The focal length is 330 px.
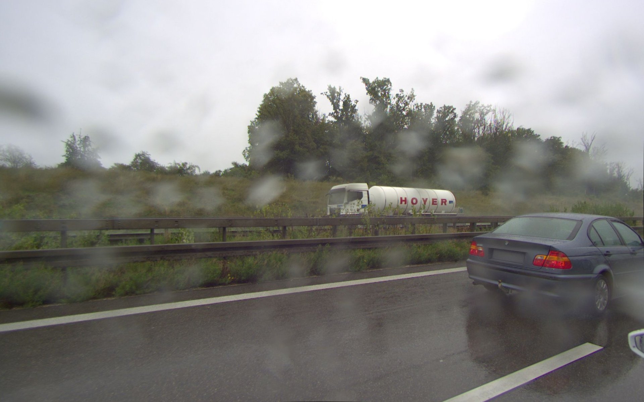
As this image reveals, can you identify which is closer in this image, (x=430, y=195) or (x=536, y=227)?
(x=536, y=227)

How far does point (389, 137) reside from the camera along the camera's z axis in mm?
65119

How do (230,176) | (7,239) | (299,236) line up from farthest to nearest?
1. (230,176)
2. (299,236)
3. (7,239)

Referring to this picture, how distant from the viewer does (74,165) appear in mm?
32342

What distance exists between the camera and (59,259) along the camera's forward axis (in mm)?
5182

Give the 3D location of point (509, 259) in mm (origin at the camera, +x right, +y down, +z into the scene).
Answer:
(2586, 753, 4609)

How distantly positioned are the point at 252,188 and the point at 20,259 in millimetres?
31655

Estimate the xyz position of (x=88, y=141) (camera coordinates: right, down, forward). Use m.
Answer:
(-38.31, -9.60, 53.65)

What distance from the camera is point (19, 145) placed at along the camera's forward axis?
30522 mm

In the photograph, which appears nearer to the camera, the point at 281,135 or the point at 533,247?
the point at 533,247

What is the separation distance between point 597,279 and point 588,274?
1.90ft

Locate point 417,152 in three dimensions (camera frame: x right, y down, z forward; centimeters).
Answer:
(2256, -1182, 7984)

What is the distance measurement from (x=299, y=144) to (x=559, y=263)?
54.9 metres

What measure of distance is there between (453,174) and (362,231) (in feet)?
243

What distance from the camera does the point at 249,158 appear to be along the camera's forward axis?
60.7 m

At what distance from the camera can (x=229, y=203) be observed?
32.1 m

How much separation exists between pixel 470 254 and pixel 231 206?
28490mm

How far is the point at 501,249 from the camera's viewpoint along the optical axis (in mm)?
4714

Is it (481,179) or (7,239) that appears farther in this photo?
(481,179)

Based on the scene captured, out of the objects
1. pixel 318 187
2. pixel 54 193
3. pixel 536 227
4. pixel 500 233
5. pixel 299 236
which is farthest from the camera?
pixel 318 187

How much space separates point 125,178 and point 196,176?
6.84 meters

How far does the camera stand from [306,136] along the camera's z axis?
5819 cm

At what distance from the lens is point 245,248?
6686mm
